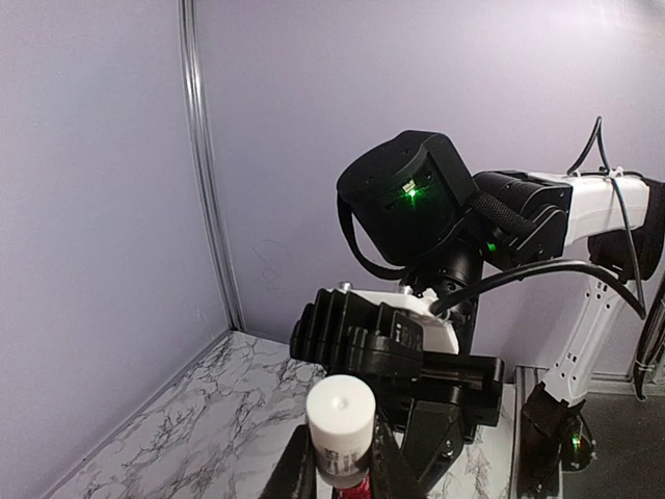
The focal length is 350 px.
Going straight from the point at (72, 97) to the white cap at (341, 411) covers 689mm.
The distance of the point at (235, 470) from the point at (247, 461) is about 28mm.
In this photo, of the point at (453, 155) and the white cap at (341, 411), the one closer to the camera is the white cap at (341, 411).
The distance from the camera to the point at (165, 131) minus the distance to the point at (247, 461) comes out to 155mm.
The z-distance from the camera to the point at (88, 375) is 535mm.
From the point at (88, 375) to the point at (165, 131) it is 533mm.
